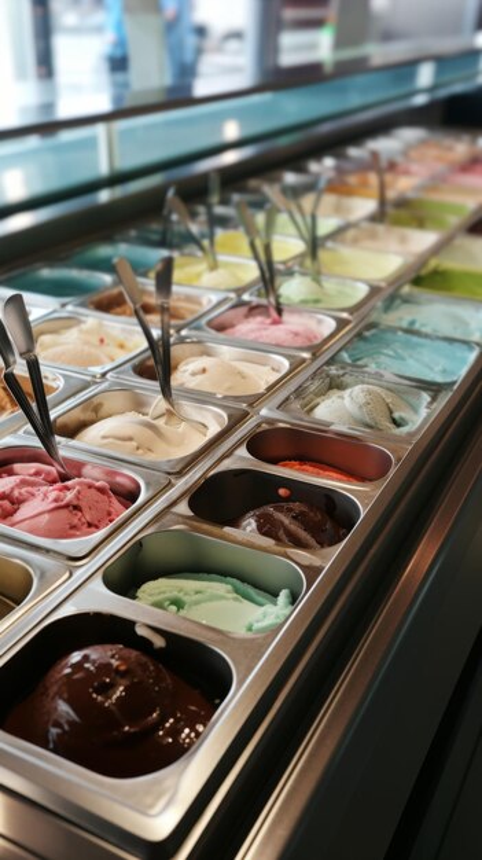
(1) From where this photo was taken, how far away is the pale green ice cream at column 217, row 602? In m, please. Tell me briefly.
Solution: 1.08 m or so.
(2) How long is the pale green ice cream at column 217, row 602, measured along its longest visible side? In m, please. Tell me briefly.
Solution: 0.13 m.
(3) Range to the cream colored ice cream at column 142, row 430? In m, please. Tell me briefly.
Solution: I'd estimate 1.26 m.
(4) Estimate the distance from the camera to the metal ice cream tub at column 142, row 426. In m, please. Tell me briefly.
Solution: 1.27 m or so.
